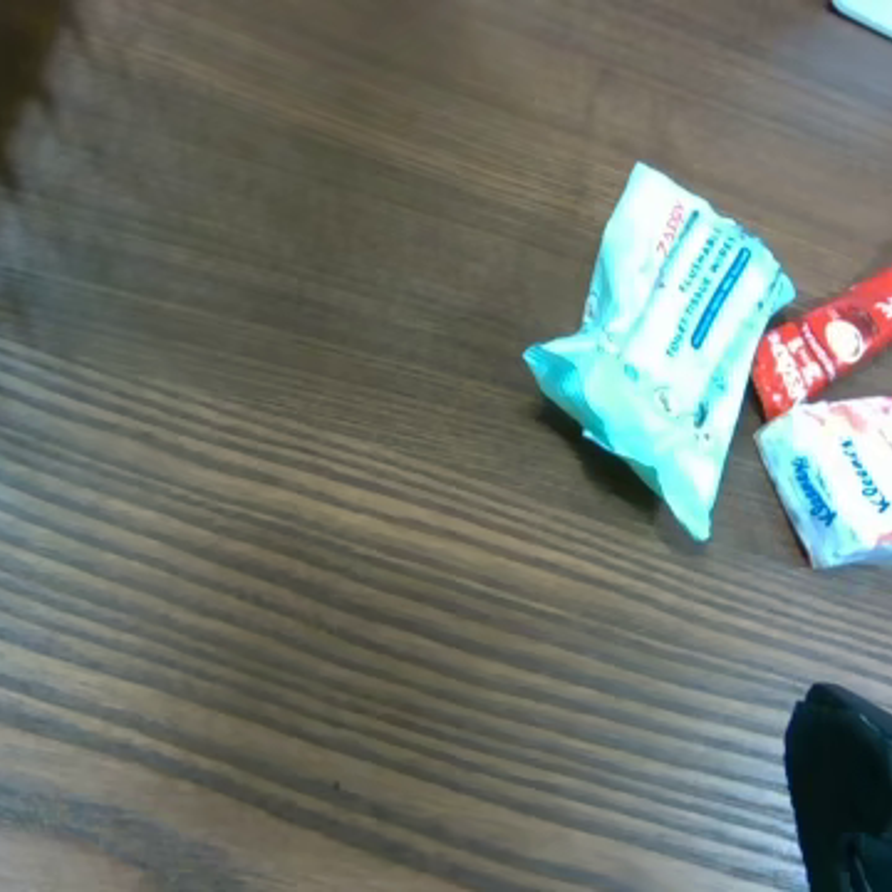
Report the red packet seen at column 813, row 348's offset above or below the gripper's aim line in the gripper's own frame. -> down 1.2 in
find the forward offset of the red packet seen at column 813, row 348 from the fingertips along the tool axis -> 8.9 in
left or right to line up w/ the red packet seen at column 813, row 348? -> right
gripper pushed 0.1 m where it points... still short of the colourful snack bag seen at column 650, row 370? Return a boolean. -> true
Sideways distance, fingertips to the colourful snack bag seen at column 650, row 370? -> right 3.5 in
